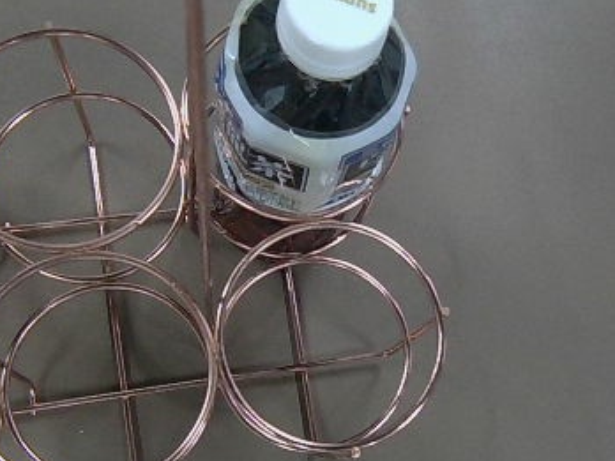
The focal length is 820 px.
Question: How far does the camera sit from the surface at [442, 128]? Answer in centimetres. Reply in plain English.
Answer: The camera sees the surface at [442, 128] at a depth of 45.7 centimeters.

Question: Need depth of the surface at [327, 435] from the camera. Answer in centimetres. Reply in plain English.
Answer: The depth of the surface at [327, 435] is 40.4 centimeters.

Question: What's the camera's distance to the surface at [508, 45]? Answer in centimetres. Reply in plain English.
Answer: Relative to the camera, the surface at [508, 45] sits at a depth of 47.6 centimeters.

Question: I want to know how far the surface at [437, 173] is from the camera. Answer in centimetres. Reply in plain English.
Answer: The surface at [437, 173] lies at roughly 45.0 centimeters from the camera.

